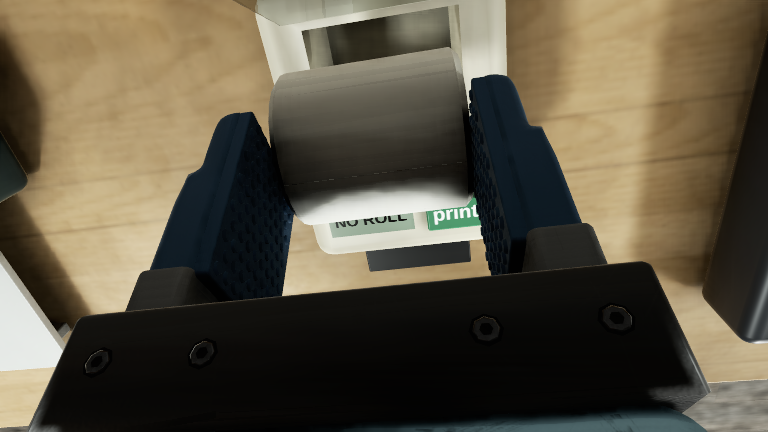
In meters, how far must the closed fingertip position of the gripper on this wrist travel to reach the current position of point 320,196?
0.022

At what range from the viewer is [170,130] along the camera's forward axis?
294mm

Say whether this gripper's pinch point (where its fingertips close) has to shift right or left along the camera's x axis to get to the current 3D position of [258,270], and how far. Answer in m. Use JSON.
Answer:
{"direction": "left", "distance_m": 0.028}

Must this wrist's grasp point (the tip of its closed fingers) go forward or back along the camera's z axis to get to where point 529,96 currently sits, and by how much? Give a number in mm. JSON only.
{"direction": "forward", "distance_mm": 142}

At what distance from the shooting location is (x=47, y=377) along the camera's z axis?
0.426 meters

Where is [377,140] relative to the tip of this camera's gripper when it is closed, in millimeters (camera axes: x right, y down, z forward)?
(2, -1, -7)

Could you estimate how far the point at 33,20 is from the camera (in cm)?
26.3

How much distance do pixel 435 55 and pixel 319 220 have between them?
0.063m

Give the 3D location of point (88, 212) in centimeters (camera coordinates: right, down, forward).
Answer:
(-22.4, -0.3, 32.9)

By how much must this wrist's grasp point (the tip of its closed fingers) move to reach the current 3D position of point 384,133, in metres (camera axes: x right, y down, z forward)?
(0.004, -0.002, -0.007)

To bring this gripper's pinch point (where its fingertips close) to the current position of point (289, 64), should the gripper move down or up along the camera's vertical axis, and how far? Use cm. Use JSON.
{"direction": "up", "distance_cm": 4.8}

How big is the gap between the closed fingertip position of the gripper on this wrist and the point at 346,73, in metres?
0.023

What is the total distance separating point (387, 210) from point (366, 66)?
45 mm

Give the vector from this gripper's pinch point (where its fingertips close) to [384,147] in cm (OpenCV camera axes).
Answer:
(0.4, 0.1, -0.7)

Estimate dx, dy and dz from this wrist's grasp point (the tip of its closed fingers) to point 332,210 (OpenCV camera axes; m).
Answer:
(-0.012, 0.019, 0.007)

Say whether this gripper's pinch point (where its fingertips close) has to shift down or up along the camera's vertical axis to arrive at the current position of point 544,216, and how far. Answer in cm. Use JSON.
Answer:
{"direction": "down", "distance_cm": 2.1}

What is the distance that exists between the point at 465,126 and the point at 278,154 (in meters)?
0.054

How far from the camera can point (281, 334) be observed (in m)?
0.067

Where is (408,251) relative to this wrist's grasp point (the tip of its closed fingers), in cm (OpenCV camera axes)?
(2.0, 4.5, 16.3)

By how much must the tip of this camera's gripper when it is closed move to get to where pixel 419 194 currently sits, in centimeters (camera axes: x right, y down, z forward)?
(1.4, 1.4, 0.2)
